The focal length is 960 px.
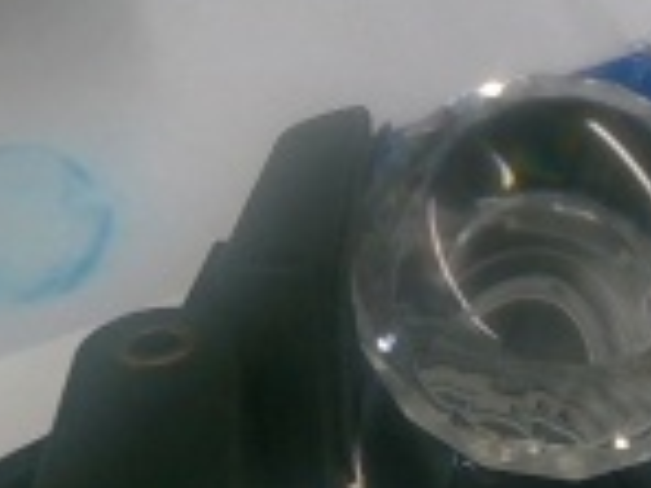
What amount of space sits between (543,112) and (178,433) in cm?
4.7

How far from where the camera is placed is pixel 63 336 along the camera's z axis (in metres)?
0.236

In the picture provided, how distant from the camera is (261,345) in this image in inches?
3.09

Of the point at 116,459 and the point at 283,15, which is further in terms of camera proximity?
the point at 283,15

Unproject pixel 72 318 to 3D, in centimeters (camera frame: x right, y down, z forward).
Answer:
(-5.9, 1.7, 23.8)

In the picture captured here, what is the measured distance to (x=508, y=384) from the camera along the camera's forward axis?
82mm

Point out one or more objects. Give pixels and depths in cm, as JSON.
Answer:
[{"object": "stamp", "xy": [552, 296], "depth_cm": 8.8}]

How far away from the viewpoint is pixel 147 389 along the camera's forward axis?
0.231 ft

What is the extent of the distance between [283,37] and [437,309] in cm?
20.1

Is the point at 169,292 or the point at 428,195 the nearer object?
the point at 428,195

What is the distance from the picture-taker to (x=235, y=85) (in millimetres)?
267

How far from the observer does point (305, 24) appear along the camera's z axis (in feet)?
0.909

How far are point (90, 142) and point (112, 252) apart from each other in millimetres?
34

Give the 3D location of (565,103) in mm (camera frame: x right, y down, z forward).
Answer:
(23, -14, 90)

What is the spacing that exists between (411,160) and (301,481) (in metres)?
0.031

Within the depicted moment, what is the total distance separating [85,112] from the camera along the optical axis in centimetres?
26.5

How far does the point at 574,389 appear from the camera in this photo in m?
0.081
